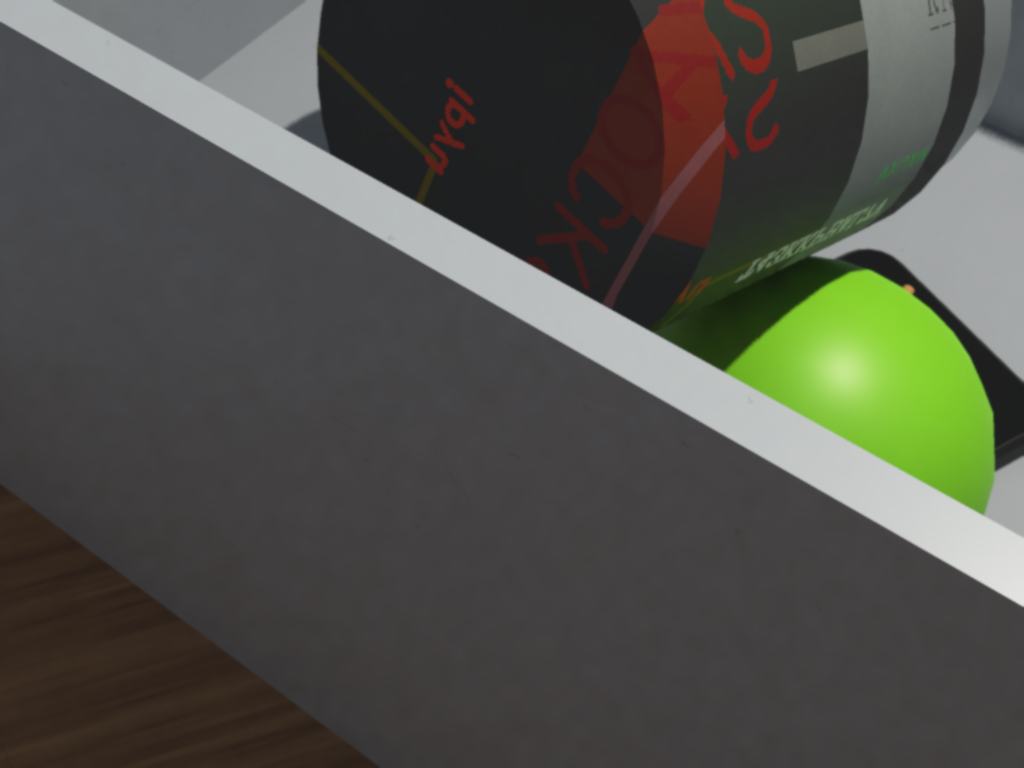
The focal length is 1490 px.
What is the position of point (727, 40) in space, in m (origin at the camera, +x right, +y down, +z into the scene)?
(0.030, -0.047, 0.205)

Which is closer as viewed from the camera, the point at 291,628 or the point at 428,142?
the point at 428,142

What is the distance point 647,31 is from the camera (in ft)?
0.66

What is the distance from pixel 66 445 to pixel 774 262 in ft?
0.49

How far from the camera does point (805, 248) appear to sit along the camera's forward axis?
0.25 m

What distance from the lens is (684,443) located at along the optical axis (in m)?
0.16

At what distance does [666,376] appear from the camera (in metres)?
0.16

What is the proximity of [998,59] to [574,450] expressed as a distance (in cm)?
14.7

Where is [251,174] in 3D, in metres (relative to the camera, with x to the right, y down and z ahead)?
(-0.031, -0.025, 0.179)

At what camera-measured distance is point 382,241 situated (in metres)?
0.17

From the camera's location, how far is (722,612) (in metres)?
0.18

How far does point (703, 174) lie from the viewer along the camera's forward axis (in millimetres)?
208

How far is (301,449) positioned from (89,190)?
4.9cm

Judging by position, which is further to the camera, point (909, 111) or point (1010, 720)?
point (909, 111)

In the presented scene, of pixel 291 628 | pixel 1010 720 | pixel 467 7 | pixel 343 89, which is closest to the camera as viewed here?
pixel 1010 720

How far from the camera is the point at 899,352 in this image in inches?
10.55

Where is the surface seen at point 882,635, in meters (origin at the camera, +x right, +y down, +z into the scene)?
(0.040, 0.027, 0.159)

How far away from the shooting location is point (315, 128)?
1.400 ft

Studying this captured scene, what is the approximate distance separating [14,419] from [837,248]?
21.3cm

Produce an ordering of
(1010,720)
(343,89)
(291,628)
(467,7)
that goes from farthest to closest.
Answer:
(291,628), (343,89), (467,7), (1010,720)

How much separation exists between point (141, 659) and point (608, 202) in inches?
6.67

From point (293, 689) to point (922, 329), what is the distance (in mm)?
148

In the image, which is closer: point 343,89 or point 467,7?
point 467,7
